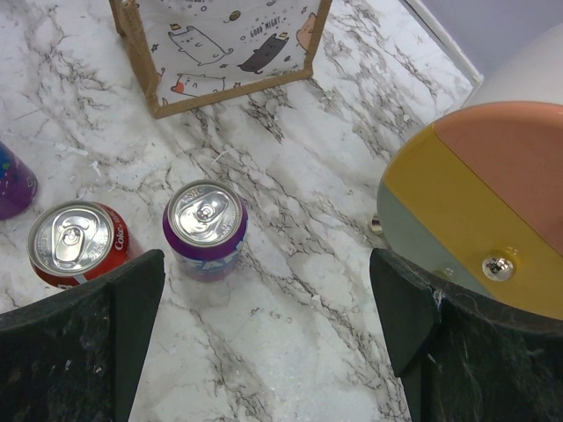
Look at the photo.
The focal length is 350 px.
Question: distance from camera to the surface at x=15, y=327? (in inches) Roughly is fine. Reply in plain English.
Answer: In this image, the depth of the surface at x=15, y=327 is roughly 3 in.

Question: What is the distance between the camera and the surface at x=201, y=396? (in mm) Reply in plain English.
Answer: The surface at x=201, y=396 has a depth from the camera of 311 mm.

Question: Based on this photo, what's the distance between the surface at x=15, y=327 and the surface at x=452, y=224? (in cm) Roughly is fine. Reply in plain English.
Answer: The surface at x=452, y=224 lies at a distance from the surface at x=15, y=327 of about 29 cm.

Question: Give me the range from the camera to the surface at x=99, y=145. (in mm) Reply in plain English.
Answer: From the viewpoint of this photo, the surface at x=99, y=145 is 381 mm away.

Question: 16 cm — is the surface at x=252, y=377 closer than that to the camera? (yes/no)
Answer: No

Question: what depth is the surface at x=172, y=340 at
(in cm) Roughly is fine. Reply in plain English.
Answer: The estimated depth of the surface at x=172, y=340 from the camera is 32 cm.

